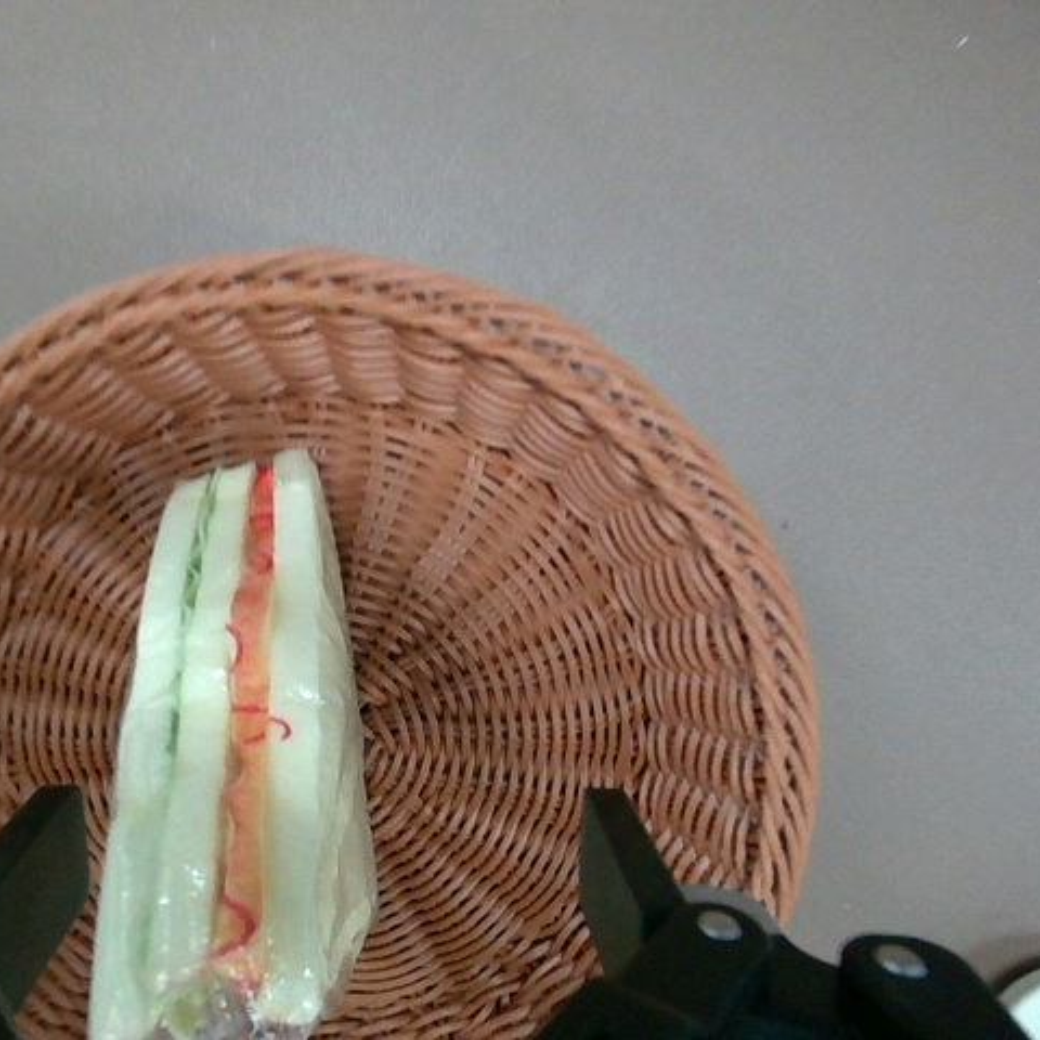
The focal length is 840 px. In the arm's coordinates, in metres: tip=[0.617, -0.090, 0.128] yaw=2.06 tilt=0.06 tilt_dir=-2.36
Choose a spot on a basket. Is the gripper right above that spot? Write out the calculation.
Basket: pixel (614, 540)
Where the gripper would land: (358, 704)
Gap right in the picture: about 0.078 m
Gap up in the picture: about 0.036 m
Picture right, in the arm's axes = (cos(yaw), sin(yaw)) = (cos(2.06), sin(2.06)) = (-0.470, 0.883)
Picture up, in the arm's axes = (-sin(yaw), cos(yaw)) = (-0.883, -0.470)
Move = gap right * picture right + gap up * picture up = 0.078 * (-0.470, 0.883) + 0.036 * (-0.883, -0.470) = (-0.068, 0.052) m
Target = tip + move = (0.617, -0.090) + (-0.068, 0.052) = (0.549, -0.038) m
Distance to move = sqrt((-0.068)^2 + 0.052^2) = 0.086 m
Lined up (within 0.02 m)? 0.086 >= 0.02, so no
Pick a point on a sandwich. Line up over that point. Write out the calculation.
Sandwich: pixel (232, 748)
Where the gripper would land: (358, 704)
Gap right in the picture: about -0.027 m
Gap up in the picture: about -0.002 m
Picture right, in the arm's axes = (cos(yaw), sin(yaw)) = (cos(2.06), sin(2.06)) = (-0.470, 0.883)
Picture up, in the arm's axes = (-sin(yaw), cos(yaw)) = (-0.883, -0.470)
Move = gap right * picture right + gap up * picture up = -0.027 * (-0.470, 0.883) + (-0.002) * (-0.883, -0.470) = (0.014, -0.023) m
Target = tip + move = (0.617, -0.090) + (0.014, -0.023) = (0.631, -0.113) m
Distance to move = sqrt(0.014^2 + (-0.023)^2) = 0.027 m
Lined up before the move (within 0.02 m)? 0.027 >= 0.02, so no
